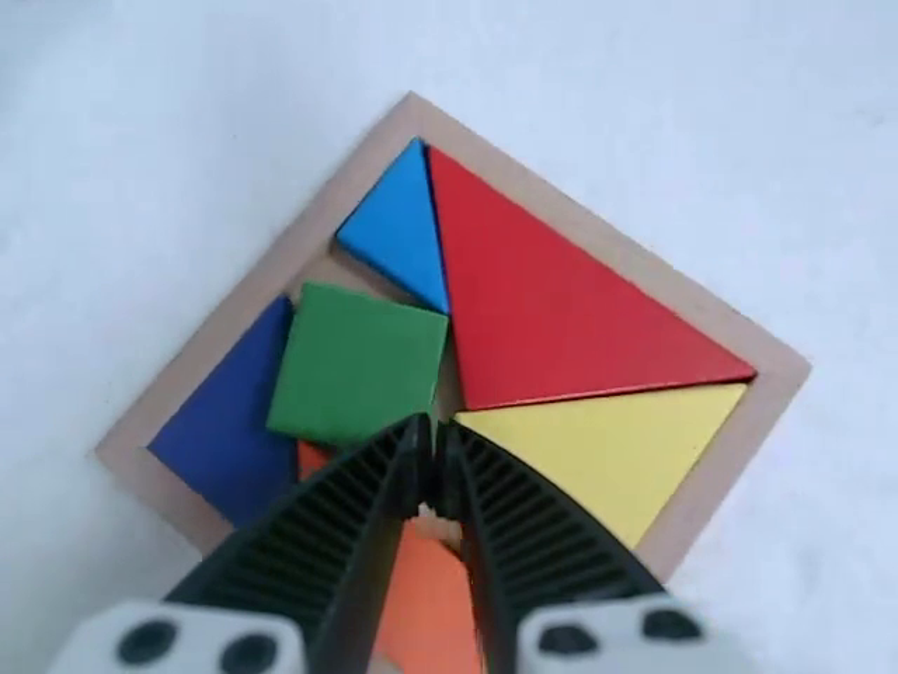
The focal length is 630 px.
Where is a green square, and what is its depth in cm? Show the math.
Location: (359, 361)
Endpoints: (283, 354), (435, 389)
Apparent size = sqrt((435 - 283)**2 + (389 - 354)**2) = 156 px
Physical size ~ 3.7 cm
Distance from the camera = focal length * physical size / apparent size = 630 * 3.7 / 156 = 14.9 cm
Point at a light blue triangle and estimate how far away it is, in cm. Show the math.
Location: (399, 233)
Endpoints: (337, 238), (437, 224)
Apparent size = sqrt((437 - 337)**2 + (238 - 224)**2) = 101 px
Physical size ~ 2.5 cm
Distance from the camera = focal length * physical size / apparent size = 630 * 2.5 / 101 = 15.6 cm
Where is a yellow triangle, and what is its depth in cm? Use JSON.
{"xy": [605, 443], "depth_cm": 14.8}
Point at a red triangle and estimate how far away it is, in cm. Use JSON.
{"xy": [561, 302], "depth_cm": 15.6}
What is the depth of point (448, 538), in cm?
14.8
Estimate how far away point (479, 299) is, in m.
0.156
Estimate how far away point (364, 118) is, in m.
0.174
